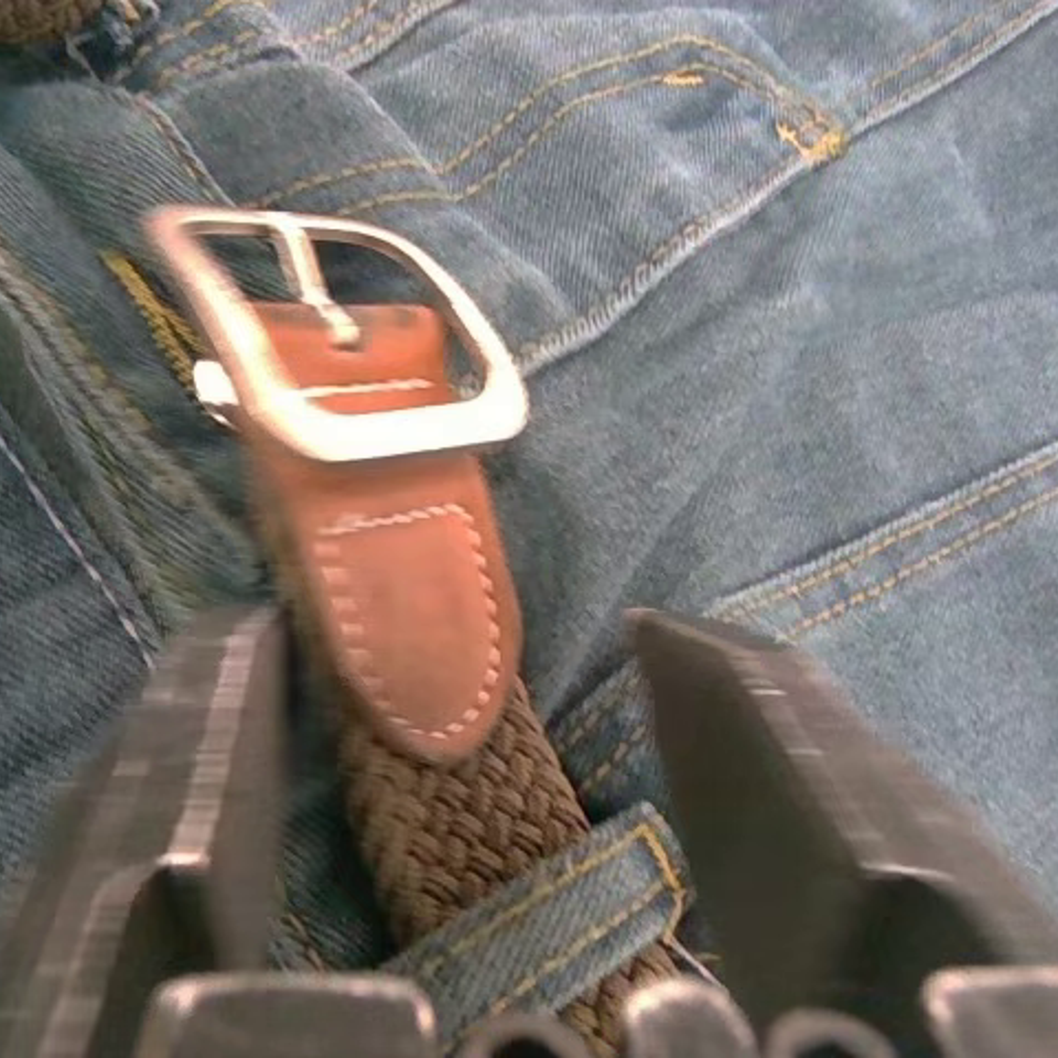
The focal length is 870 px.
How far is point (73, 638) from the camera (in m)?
0.10
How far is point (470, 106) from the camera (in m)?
0.15
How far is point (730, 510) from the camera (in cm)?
13.8
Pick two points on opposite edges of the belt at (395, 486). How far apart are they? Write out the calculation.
Actual span ≈ 8.9 cm
Endpoints: (299, 216), (530, 866)
Span in pixels = sqrt((530 - 299)^2 + (866 - 216)^2) = 690 px
